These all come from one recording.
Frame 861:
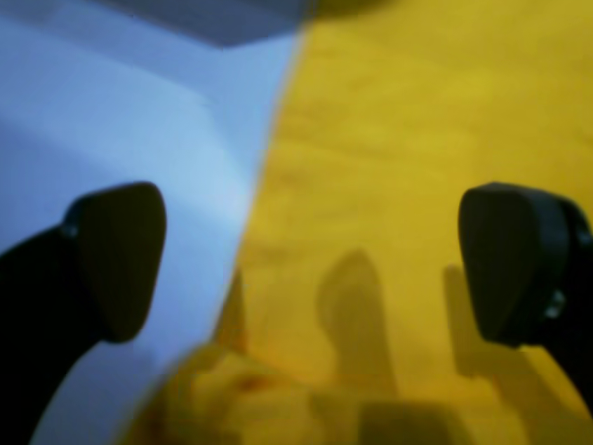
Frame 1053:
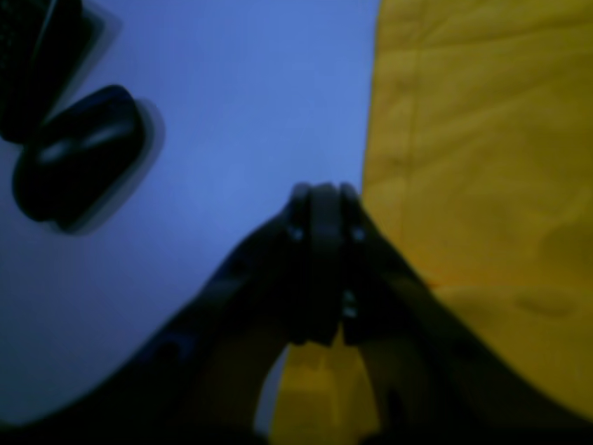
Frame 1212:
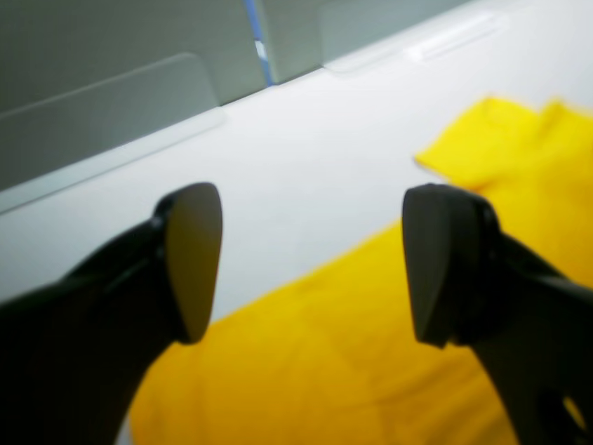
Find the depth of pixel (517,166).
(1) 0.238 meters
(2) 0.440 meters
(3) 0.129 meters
(2) 0.440 meters

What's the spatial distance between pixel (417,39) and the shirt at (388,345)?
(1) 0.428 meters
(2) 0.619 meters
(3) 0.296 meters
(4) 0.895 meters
(2) 0.619 meters

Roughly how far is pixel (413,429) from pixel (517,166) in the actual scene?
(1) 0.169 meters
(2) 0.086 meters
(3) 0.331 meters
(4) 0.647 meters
(3) 0.331 meters

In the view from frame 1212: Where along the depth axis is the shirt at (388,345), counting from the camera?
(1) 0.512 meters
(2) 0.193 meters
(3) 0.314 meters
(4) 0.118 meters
(3) 0.314 meters

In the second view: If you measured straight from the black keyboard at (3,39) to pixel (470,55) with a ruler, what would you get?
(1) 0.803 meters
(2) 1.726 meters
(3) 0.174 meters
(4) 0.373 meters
(4) 0.373 meters

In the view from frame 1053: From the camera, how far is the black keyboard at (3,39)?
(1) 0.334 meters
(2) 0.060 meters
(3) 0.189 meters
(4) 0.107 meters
(1) 0.334 meters

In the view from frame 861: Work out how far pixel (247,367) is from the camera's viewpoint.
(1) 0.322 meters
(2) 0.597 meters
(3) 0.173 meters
(3) 0.173 meters

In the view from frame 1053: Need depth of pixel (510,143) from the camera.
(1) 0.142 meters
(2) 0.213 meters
(1) 0.142 meters

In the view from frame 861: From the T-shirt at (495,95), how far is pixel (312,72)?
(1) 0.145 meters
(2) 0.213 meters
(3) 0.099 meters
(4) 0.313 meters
(3) 0.099 meters

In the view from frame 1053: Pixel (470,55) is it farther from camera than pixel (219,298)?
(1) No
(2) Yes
(2) Yes

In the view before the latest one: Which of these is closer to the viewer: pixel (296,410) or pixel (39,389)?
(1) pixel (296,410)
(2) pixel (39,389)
(1) pixel (296,410)

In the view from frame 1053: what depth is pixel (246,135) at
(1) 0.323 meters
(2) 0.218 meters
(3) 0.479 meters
(2) 0.218 meters

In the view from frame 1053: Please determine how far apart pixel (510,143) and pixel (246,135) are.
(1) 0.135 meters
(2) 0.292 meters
(1) 0.135 meters

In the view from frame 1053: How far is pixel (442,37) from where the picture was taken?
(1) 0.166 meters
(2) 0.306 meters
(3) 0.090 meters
(1) 0.166 meters

